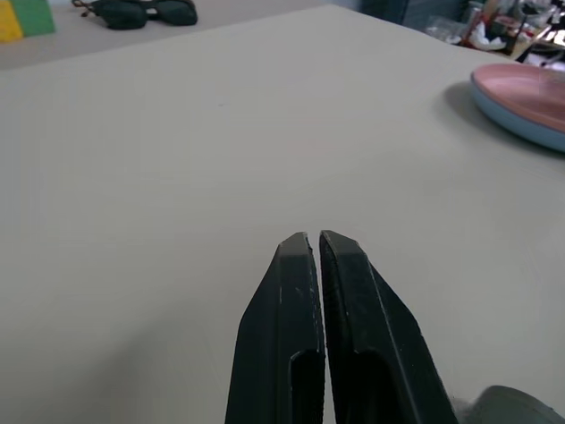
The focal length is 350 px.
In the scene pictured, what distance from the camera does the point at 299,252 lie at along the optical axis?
3.18 inches

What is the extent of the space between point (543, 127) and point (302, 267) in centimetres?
35.8

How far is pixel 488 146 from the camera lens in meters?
0.336

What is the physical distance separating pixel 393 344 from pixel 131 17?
0.570 meters

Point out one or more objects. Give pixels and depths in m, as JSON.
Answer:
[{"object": "blue plate", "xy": [531, 128], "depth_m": 0.336}]

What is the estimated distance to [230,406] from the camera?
56 millimetres

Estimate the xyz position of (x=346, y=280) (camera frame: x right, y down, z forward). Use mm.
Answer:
(13, 14, 71)

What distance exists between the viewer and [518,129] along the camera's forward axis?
34.8 centimetres

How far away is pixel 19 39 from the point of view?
426 millimetres

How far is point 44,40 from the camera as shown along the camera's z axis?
432 mm

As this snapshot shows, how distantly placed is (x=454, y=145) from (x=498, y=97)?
0.079 meters

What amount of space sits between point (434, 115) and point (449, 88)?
0.305 feet

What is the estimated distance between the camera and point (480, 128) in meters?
0.361

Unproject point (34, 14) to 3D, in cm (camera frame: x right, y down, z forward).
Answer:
(-30.5, -24.3, 43.2)

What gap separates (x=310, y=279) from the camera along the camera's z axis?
0.072m
